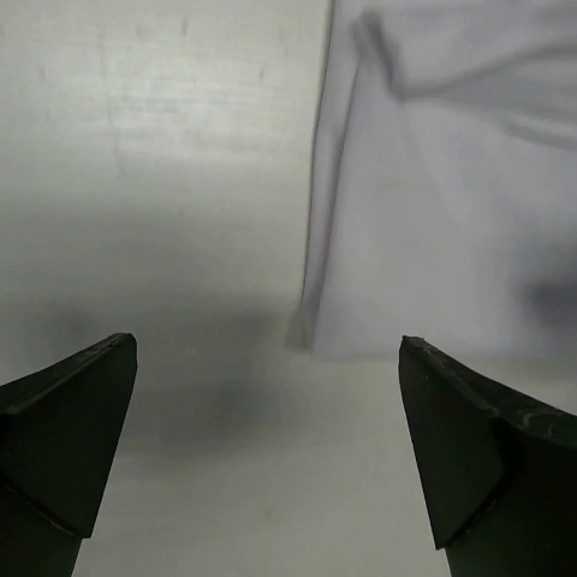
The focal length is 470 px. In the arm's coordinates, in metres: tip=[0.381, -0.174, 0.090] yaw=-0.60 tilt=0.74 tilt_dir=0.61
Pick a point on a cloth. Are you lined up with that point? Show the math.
Cloth: at (495, 168)
Where the gripper would land if lowered straight down: (222, 297)
Gap right in the picture ≈ 0.142 m
Gap up in the picture ≈ 0.060 m
Picture right, in the arm's axes = (cos(yaw), sin(yaw)) = (cos(-0.60), sin(-0.60)) = (0.825, -0.565)
Picture up, in the arm's axes = (-sin(yaw), cos(yaw)) = (0.565, 0.825)
Move = gap right * picture right + gap up * picture up = 0.142 * (0.825, -0.565) + 0.060 * (0.565, 0.825) = (0.151, -0.031) m
Goal = tip + move = (0.381, -0.174) + (0.151, -0.031) = (0.532, -0.205) m
Length of the move = sqrt(0.151^2 + (-0.031)^2) = 0.154 m
Lined up (within 0.02 m)? 0.154 >= 0.02, so no
